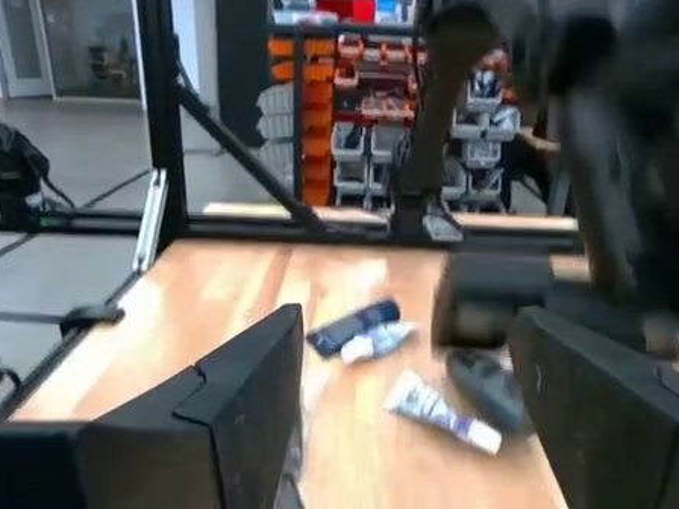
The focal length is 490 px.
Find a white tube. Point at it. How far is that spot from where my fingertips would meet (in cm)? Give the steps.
Where the fingertips would meet: at (406, 324), depth ≈ 10.9 cm
White tube: at (413, 402), depth ≈ 40.7 cm
Ahead = object depth − fingertip depth = 40.7 − 10.9 = 29.8 cm
Right of the fingertips ≈ 3.5 cm
Down from the fingertips ≈ 11.6 cm
Distance = √(ahead² + right² + down²) = √(29.8² + 3.5² + 11.6²) = 32.2 cm
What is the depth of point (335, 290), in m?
0.61
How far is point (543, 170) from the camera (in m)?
2.16
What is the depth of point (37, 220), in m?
0.74
